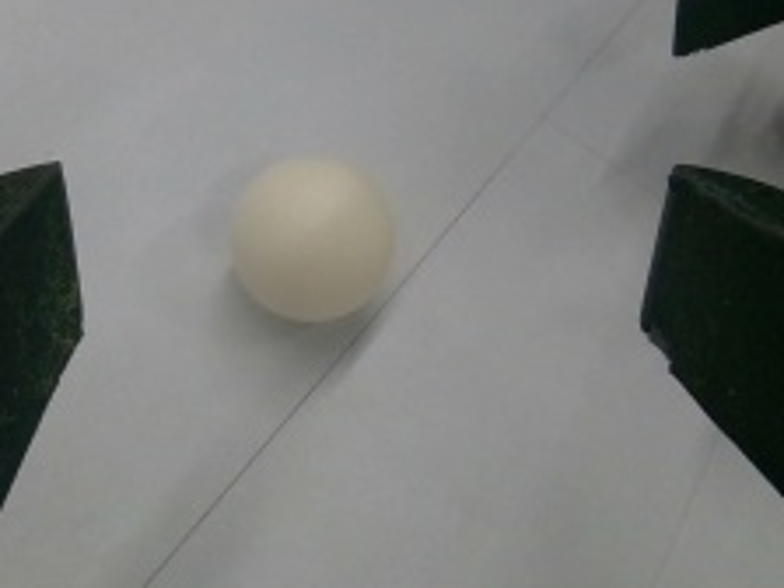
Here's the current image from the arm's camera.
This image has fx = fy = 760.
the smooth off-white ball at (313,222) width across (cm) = 3.8
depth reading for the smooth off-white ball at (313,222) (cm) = 16.8
